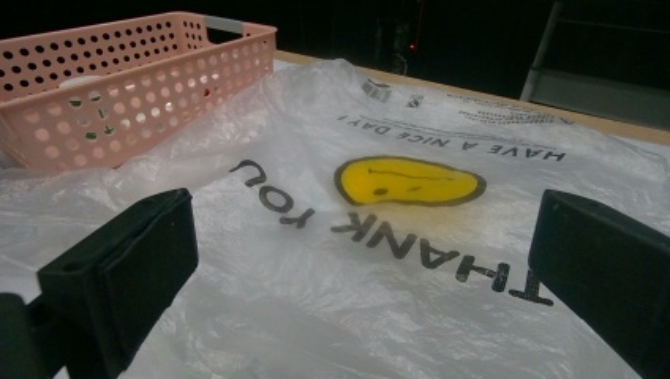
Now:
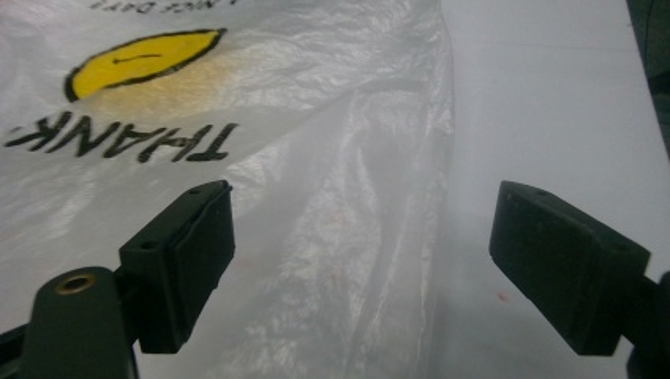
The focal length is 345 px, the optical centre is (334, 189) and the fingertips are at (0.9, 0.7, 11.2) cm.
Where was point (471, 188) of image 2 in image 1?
out of view
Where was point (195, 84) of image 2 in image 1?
[471, 220]
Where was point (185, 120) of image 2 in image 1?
[473, 250]
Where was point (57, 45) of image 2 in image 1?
[318, 144]
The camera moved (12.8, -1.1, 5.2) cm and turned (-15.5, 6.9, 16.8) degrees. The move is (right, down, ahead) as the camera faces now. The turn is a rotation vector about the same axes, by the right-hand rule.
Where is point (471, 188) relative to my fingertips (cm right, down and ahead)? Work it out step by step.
Match in image 1: out of view, so can't triangulate
Depth ≈ 13.2 cm
Right of the camera = (x - centre x) × depth / focal length = (471 - 334) × 13.2 / 345 = 5.2 cm
Down from the camera = (y - centre y) × depth / focal length = (188 - 189) × 13.2 / 345 = 0.0 cm
Offset = (right, down, depth) - fingertips = (5.2, 0.0, 13.2) - (0.9, 0.7, 11.2) = (4.3, -0.7, 2.0) cm
If I closed now, would that point be between the fingertips? no
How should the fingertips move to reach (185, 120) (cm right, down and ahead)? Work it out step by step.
Match in image 1: (473, 250)
Lens distortion: small
With the camera's turn undone = (473, 250) rotated by (15.5, -6.9, -16.8) degrees = (425, 121)
Shift in x = 425 - 185 = 240 px
Pixels from centre = 425 - 334 = 91 px
Depth = (focal length × move right - pixels from centre × move ahead) / shift = (345 × 12.8 - 91 × 5.2) / 240 = (4416 - 473.2) / 240 = 3942.8 / 240 = 16.4 cm
Right of the camera = (x - centre x) × depth / focal length = (185 - 334) × 16.4 / 345 = -7.1 cm
Down from the camera = (y - centre y) × depth / focal length = (120 - 189) × 16.4 / 345 = -3.3 cm
Offset = (right, down, depth) - fingertips = (-7.1, -3.3, 16.4) - (0.9, 0.7, 11.2) = (-8.0, -4.0, 5.2) cm
If I closed now, would that point be between the fingertips? no
